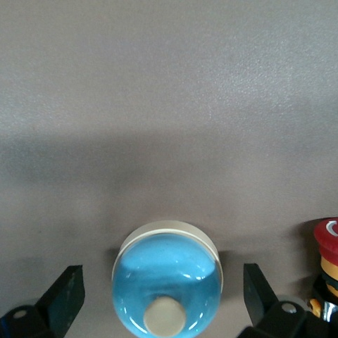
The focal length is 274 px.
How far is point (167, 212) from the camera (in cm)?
15.9
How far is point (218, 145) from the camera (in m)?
0.152
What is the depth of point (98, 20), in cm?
14.0
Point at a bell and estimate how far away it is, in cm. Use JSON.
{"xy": [167, 285], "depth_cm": 13.1}
